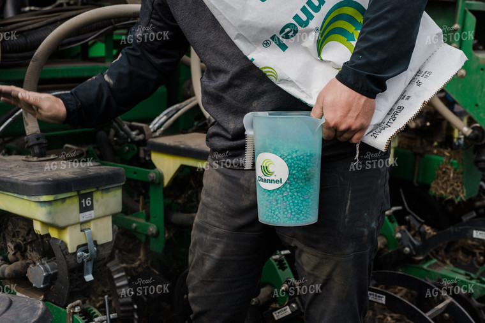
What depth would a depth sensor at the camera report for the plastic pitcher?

About 1.51 metres

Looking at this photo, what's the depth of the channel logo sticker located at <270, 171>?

About 1.52 metres

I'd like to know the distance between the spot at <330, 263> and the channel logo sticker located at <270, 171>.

About 0.25 metres

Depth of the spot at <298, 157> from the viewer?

About 1.51 metres

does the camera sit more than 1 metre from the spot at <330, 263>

Yes

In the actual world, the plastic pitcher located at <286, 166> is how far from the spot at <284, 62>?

About 0.21 metres

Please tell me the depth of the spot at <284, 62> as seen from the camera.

About 1.55 metres

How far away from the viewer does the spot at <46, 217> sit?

About 1.85 metres

